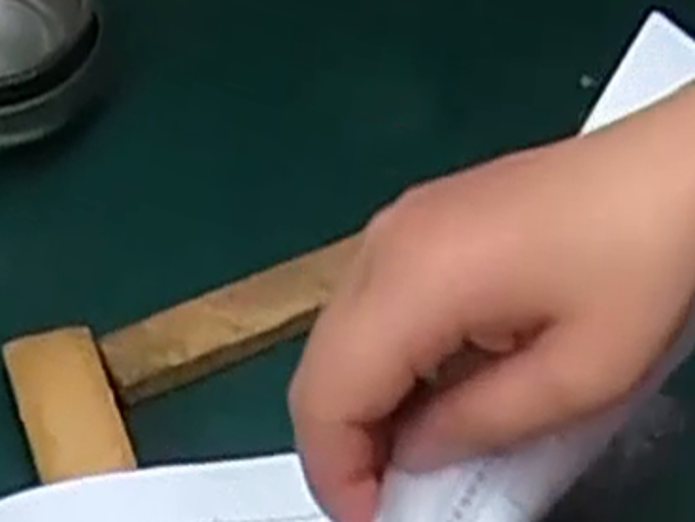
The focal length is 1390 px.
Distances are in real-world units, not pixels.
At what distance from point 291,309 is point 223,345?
1.46 inches

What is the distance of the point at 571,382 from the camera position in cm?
31.0

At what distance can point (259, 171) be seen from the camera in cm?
97.2

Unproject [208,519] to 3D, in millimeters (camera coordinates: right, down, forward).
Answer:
(-58, 107, 569)

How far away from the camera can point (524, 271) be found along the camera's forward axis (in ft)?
1.002

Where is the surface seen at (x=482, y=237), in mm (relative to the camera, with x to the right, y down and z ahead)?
(29, -5, 307)

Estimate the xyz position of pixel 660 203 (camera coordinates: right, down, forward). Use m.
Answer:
(0.071, -0.013, 0.320)

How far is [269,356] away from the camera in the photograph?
0.651m

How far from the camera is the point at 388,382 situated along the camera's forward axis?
309 millimetres

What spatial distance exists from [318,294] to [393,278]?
35.5cm

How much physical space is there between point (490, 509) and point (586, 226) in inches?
3.03

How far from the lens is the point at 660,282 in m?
0.311

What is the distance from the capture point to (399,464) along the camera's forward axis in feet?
1.116

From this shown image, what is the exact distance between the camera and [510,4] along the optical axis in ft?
3.586

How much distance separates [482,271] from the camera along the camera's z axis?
0.303 meters
